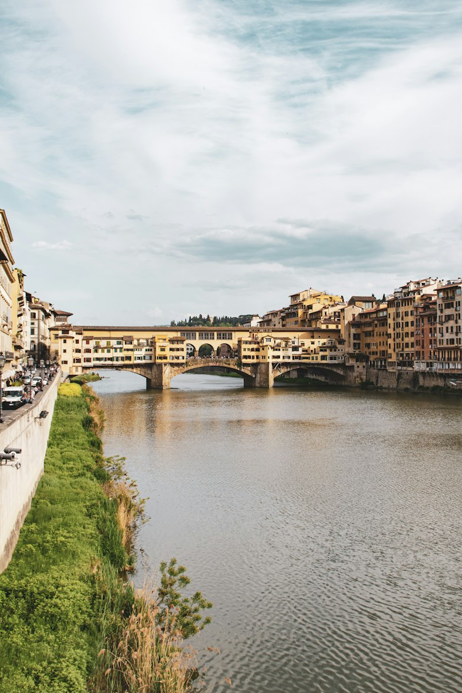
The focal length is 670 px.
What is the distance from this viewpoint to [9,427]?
14194 mm

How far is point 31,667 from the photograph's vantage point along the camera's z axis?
9805mm

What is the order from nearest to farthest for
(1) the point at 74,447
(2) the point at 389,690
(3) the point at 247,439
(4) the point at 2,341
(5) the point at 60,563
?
(2) the point at 389,690 → (5) the point at 60,563 → (1) the point at 74,447 → (3) the point at 247,439 → (4) the point at 2,341

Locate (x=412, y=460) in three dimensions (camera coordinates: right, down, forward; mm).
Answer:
(9238, 5822, 33837)

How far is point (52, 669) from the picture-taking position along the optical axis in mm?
10021

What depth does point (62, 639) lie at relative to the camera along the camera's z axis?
1110 cm

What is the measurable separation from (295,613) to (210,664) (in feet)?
9.65

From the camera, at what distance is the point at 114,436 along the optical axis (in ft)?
142

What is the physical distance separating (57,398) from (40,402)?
23.2 metres

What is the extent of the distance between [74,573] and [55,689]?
4.02 meters

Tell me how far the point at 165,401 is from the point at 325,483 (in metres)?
47.5

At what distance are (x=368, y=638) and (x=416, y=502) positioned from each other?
1204cm

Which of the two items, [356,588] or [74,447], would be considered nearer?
[356,588]

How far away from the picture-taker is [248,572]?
56.8 ft

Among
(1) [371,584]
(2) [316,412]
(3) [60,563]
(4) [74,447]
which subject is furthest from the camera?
(2) [316,412]

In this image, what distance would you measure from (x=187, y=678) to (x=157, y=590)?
3149 mm

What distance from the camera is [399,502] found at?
24937 mm

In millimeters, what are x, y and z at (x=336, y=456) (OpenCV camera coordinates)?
(5651, 5871, 35490)

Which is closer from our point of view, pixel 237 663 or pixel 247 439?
pixel 237 663

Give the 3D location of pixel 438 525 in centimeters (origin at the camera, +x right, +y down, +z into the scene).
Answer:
(673, 582, 2155)

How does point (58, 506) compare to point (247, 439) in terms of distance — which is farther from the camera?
point (247, 439)

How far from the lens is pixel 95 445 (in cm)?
3057

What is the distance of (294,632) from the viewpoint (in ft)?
45.6
